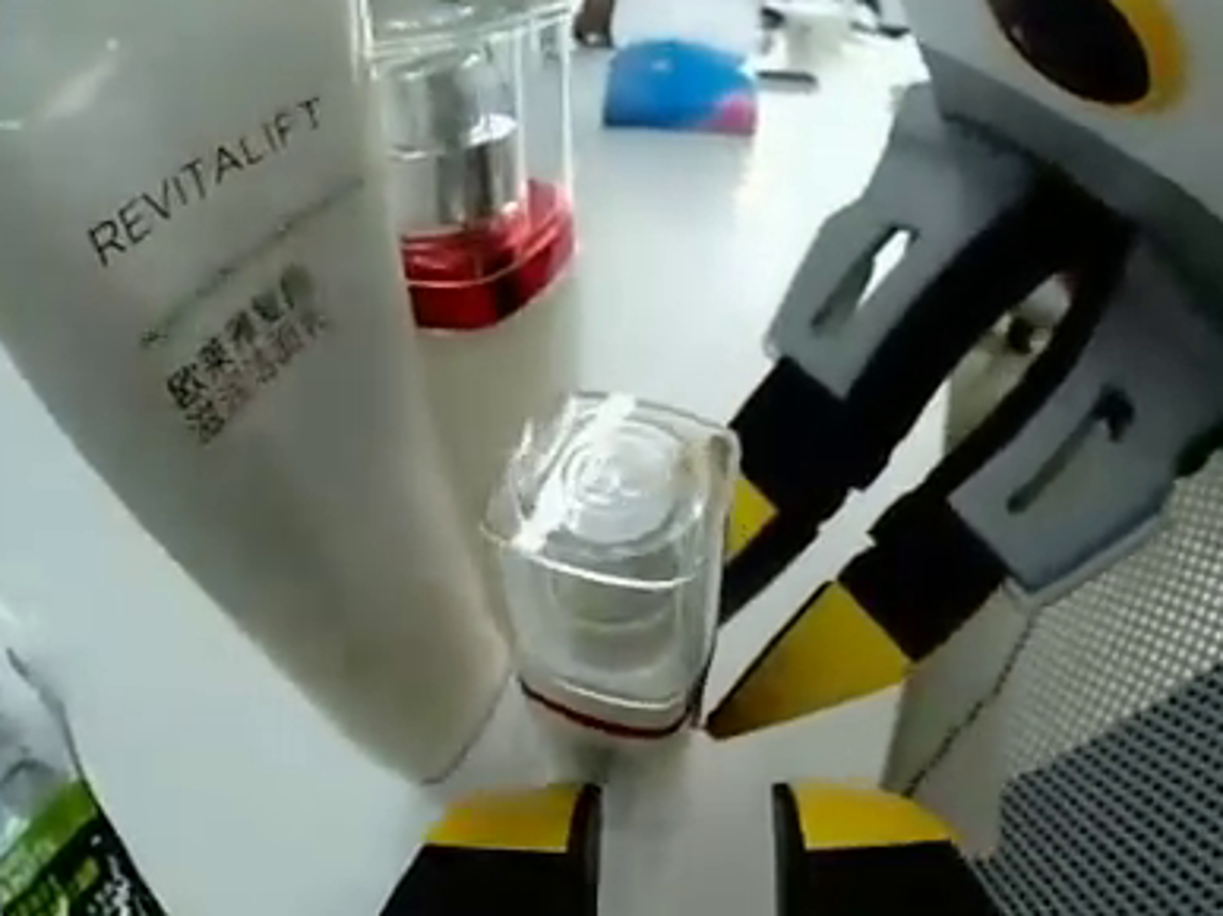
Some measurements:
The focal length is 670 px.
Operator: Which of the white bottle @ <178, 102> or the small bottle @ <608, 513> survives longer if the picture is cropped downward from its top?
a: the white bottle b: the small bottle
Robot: b: the small bottle
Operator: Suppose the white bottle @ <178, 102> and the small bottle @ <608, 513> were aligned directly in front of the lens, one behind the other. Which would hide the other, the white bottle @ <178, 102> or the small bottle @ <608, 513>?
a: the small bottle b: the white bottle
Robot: b: the white bottle
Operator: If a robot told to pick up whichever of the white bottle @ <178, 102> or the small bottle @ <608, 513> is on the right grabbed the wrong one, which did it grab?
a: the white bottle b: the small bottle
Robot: a: the white bottle
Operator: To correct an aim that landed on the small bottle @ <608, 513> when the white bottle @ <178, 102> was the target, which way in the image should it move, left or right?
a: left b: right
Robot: a: left
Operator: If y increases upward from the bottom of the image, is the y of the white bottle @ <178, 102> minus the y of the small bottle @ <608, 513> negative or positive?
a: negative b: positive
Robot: b: positive
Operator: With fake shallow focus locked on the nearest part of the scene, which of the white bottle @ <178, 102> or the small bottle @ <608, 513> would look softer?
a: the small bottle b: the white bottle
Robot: a: the small bottle
